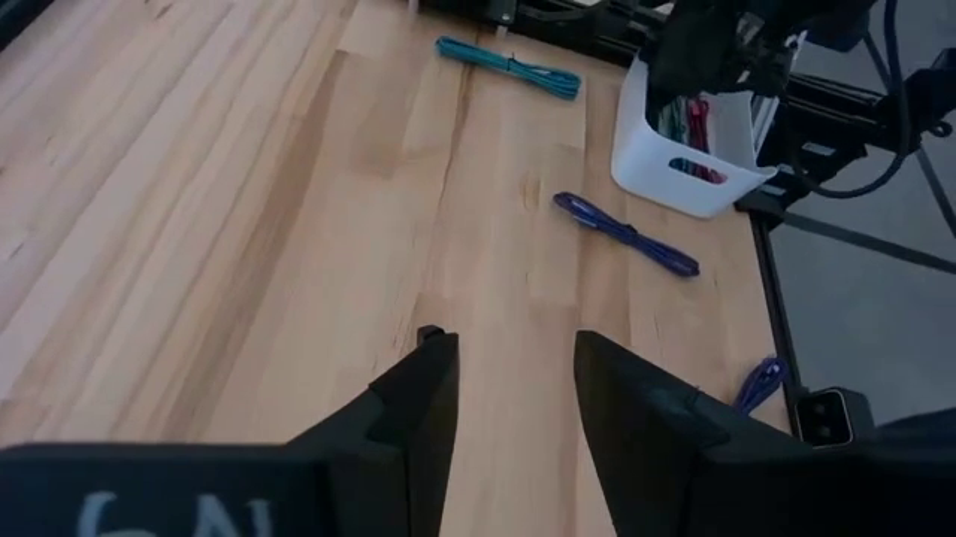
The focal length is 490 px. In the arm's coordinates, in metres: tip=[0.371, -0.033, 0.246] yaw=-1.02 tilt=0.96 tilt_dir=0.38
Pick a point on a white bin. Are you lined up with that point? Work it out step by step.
White bin: at (646, 176)
Going straight down, the gripper lands at: (408, 513)
Offset right in the picture ≈ 0.207 m
Offset up in the picture ≈ 0.305 m
Picture right, in the arm's axes = (cos(yaw), sin(yaw)) = (cos(-1.02), sin(-1.02)) = (0.523, -0.852)
Picture up, in the arm's axes = (-sin(yaw), cos(yaw)) = (0.852, 0.523)
Move = offset right · picture right + offset up · picture up = 0.207 · (0.523, -0.852) + 0.305 · (0.852, 0.523) = (0.368, -0.017) m
Target = tip + move = (0.371, -0.033) + (0.368, -0.017) = (0.739, -0.050) m
Length of the move = √(0.368² + (-0.017)²) = 0.368 m
Lined up (within 0.02 m)? 0.368 ≥ 0.02, so no
